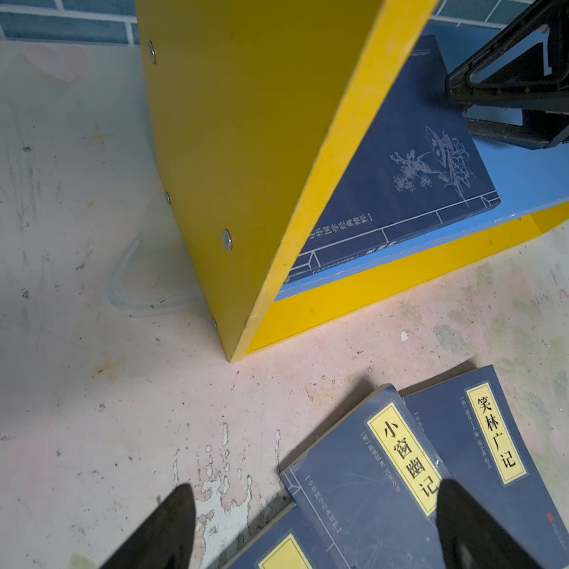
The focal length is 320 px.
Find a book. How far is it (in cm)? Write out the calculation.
Location: (363, 481)
Endpoints: (323, 534), (439, 458)
Span in pixels = sqrt((439 - 323)^2 + (534 - 458)^2) = 139 px
True span: about 12.0 cm
Depth = focal length * true span / span in pixels = 320 * 12.0 / 139 = 27.6 cm
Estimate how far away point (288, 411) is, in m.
0.294
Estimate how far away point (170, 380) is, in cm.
27.0
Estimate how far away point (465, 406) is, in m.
0.343
